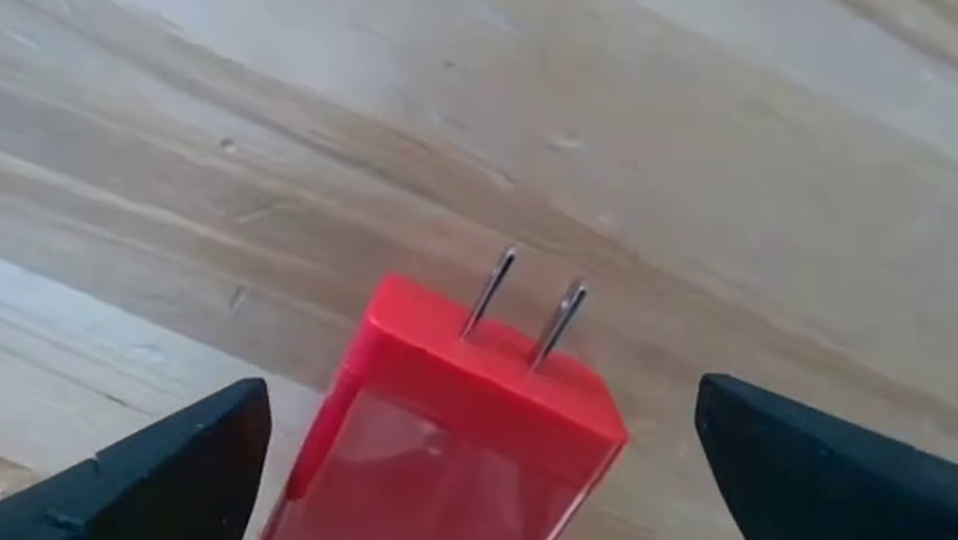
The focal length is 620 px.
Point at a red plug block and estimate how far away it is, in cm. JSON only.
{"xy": [466, 442], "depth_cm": 9.7}
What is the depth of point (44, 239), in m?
0.118
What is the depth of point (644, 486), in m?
0.128
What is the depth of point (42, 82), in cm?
10.9
